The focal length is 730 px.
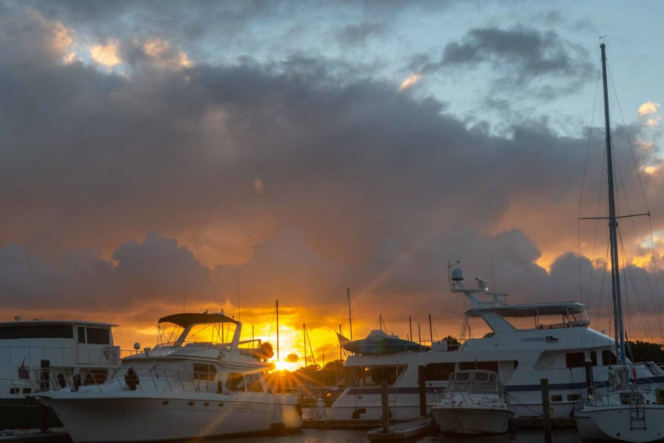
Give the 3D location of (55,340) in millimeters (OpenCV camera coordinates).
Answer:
(-12241, 5267, 31220)

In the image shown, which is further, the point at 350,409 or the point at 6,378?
the point at 350,409

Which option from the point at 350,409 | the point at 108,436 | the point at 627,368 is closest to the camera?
the point at 108,436

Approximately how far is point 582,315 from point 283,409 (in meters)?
14.6

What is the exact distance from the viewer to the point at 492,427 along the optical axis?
3003 centimetres

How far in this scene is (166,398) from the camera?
25.8 metres

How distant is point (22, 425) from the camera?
28964mm

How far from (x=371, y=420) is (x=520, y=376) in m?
7.41

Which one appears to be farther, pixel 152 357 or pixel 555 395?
pixel 555 395

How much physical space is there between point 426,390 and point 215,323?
425 inches

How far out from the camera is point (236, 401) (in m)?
29.3

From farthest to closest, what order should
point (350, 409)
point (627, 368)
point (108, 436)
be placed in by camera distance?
point (350, 409) → point (627, 368) → point (108, 436)

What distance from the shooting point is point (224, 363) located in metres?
29.9

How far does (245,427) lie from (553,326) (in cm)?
1513

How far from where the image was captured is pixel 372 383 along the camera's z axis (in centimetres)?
3645

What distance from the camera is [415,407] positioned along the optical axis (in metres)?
35.4

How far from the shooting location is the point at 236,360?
3104 centimetres

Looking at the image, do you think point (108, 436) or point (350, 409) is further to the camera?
point (350, 409)

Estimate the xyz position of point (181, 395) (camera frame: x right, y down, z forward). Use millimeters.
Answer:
(-5603, 6476, 26516)

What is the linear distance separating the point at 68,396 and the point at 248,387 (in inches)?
353

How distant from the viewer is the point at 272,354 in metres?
35.2

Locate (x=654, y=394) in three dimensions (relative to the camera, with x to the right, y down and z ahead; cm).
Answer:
(1149, 624, 2689)

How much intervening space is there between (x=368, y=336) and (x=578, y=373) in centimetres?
975
